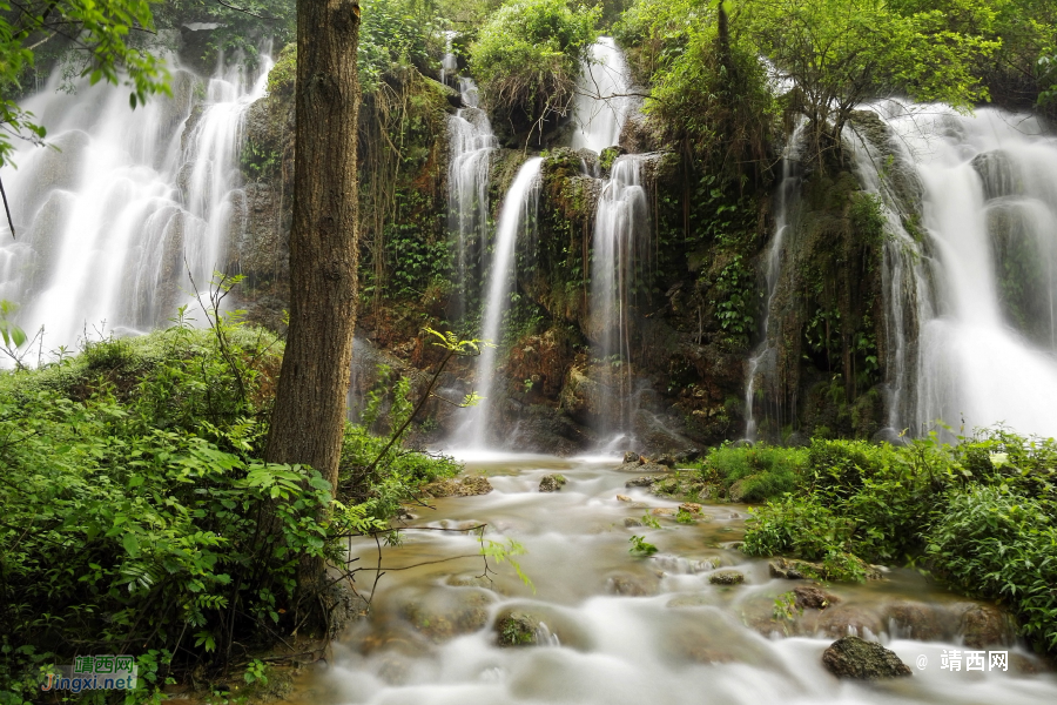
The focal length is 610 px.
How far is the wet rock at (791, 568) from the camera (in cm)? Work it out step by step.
Endpoints: (768, 565), (815, 571)
Actual size: about 39.9 cm
Size in the image = sqrt((815 - 768)^2 + (571 - 565)^2) = 47 px
Depth = focal length * actual size / size in the image = 610 * 39.9 / 47 = 517.9 cm
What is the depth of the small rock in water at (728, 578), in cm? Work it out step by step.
Endpoints: (708, 577), (744, 578)
Actual size: about 29.7 cm
Size in the image = sqrt((744 - 708)^2 + (578 - 577)^2) = 36 px
Depth = focal length * actual size / size in the image = 610 * 29.7 / 36 = 503.2 cm
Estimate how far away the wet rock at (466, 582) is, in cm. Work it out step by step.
Endpoints: (446, 579), (493, 583)
Actual size: about 36.5 cm
Size in the image = sqrt((493 - 446)^2 + (583 - 579)^2) = 47 px
Depth = focal length * actual size / size in the image = 610 * 36.5 / 47 = 473.7 cm
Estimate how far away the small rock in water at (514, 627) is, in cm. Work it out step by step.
Endpoints: (494, 626), (539, 626)
Actual size: about 30.8 cm
Size in the image = 539 - 494 = 45 px
Depth = focal length * actual size / size in the image = 610 * 30.8 / 45 = 417.5 cm
